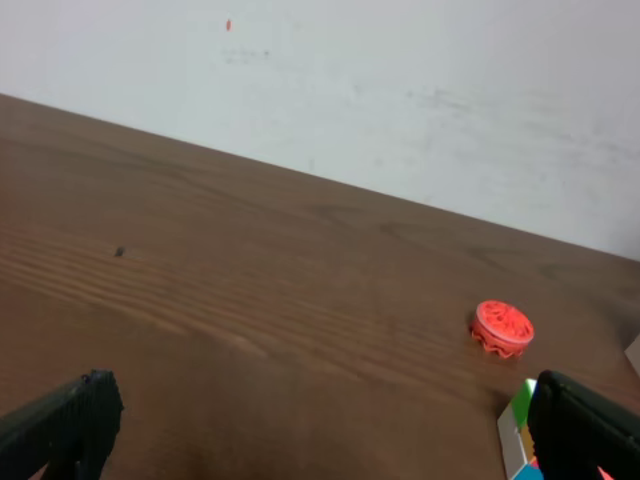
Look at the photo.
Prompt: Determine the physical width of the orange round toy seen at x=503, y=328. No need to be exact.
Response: approx. 5cm

